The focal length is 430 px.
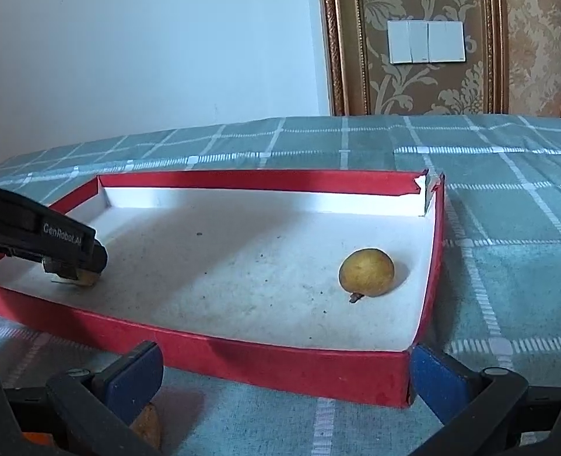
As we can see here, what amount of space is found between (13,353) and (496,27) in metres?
0.987

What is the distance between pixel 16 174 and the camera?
599 millimetres

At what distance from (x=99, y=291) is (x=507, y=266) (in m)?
0.271

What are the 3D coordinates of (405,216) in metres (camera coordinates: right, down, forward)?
(0.092, -0.009, 0.315)

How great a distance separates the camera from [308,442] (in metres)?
0.162

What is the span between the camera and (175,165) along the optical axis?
50.3 centimetres

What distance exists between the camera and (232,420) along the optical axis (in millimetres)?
177

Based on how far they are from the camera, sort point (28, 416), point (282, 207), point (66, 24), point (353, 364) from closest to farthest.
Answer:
point (28, 416) < point (353, 364) < point (282, 207) < point (66, 24)

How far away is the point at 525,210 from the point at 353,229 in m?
0.148

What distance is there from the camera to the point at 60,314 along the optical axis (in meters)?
0.216

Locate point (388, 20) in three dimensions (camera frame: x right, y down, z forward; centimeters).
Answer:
(20.8, -40.5, 76.2)

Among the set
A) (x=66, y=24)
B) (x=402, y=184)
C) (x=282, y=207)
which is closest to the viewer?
(x=402, y=184)

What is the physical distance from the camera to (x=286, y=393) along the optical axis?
0.617 ft

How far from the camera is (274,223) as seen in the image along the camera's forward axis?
33.1 cm

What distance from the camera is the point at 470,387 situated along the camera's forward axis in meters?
0.089

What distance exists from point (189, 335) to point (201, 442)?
4.7 centimetres

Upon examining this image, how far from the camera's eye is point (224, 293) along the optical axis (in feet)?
0.859

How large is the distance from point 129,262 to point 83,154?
0.406m

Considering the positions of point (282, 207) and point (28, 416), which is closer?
point (28, 416)

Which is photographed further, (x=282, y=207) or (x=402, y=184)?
(x=282, y=207)

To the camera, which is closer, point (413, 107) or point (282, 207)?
point (282, 207)

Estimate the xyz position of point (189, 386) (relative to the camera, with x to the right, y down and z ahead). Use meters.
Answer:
(-0.044, 0.076, 0.197)

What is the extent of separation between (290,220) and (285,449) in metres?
0.197
